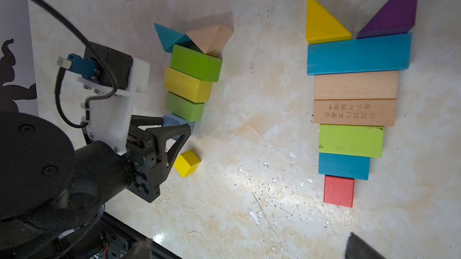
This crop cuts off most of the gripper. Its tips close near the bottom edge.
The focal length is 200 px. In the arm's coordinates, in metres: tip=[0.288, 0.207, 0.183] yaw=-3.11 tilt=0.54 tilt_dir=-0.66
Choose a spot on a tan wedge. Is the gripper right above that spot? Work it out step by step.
Tan wedge: pixel (210, 38)
Going straight down, the gripper lands at: (308, 164)
Error right in the image ≈ -0.120 m
Error up in the image ≈ 0.144 m
Image right, in the arm's axes = (cos(yaw), sin(yaw)) = (cos(-3.11), sin(-3.11)) = (-1.000, -0.032)
Image up, in the arm's axes = (-sin(yaw), cos(yaw)) = (0.032, -1.000)
Move = error right × image right + error up × image up = -0.120 × (-1.000, -0.032) + 0.144 × (0.032, -1.000) = (0.125, -0.140) m
Target = tip + move = (0.288, 0.207) + (0.125, -0.140) = (0.413, 0.067) m
Length of the move = √(0.125² + (-0.140)²) = 0.188 m
Lined up (within 0.02 m)? 0.188 ≥ 0.02, so no
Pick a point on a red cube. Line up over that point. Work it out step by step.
Red cube: pixel (338, 190)
Going straight down, the gripper lands at: (308, 164)
Error right in the image ≈ 0.035 m
Error up in the image ≈ -0.020 m
Image right, in the arm's axes = (cos(yaw), sin(yaw)) = (cos(-3.11), sin(-3.11)) = (-1.000, -0.032)
Image up, in the arm's axes = (-sin(yaw), cos(yaw)) = (0.032, -1.000)
Move = error right × image right + error up × image up = 0.035 × (-1.000, -0.032) + (-0.020) × (0.032, -1.000) = (-0.036, 0.019) m
Target = tip + move = (0.288, 0.207) + (-0.036, 0.019) = (0.252, 0.226) m
Length of the move = √((-0.036)² + 0.019²) = 0.041 m
Already lined up (within 0.02 m)? 0.041 ≥ 0.02, so no
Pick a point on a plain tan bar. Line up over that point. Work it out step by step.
Plain tan bar: pixel (355, 85)
Going straight down, the gripper lands at: (308, 164)
Error right in the image ≈ 0.045 m
Error up in the image ≈ 0.086 m
Image right, in the arm's axes = (cos(yaw), sin(yaw)) = (cos(-3.11), sin(-3.11)) = (-1.000, -0.032)
Image up, in the arm's axes = (-sin(yaw), cos(yaw)) = (0.032, -1.000)
Move = error right × image right + error up × image up = 0.045 × (-1.000, -0.032) + 0.086 × (0.032, -1.000) = (-0.042, -0.087) m
Target = tip + move = (0.288, 0.207) + (-0.042, -0.087) = (0.246, 0.120) m
Length of the move = √((-0.042)² + (-0.087)²) = 0.097 m
Already lined up (within 0.02 m)? 0.097 ≥ 0.02, so no
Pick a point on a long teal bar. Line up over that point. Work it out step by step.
Long teal bar: pixel (358, 53)
Going straight down, the gripper lands at: (308, 164)
Error right in the image ≈ 0.046 m
Error up in the image ≈ 0.115 m
Image right, in the arm's axes = (cos(yaw), sin(yaw)) = (cos(-3.11), sin(-3.11)) = (-1.000, -0.032)
Image up, in the arm's axes = (-sin(yaw), cos(yaw)) = (0.032, -1.000)
Move = error right × image right + error up × image up = 0.046 × (-1.000, -0.032) + 0.115 × (0.032, -1.000) = (-0.042, -0.116) m
Target = tip + move = (0.288, 0.207) + (-0.042, -0.116) = (0.246, 0.091) m
Length of the move = √((-0.042)² + (-0.116)²) = 0.123 m
Already lined up (within 0.02 m)? 0.123 ≥ 0.02, so no
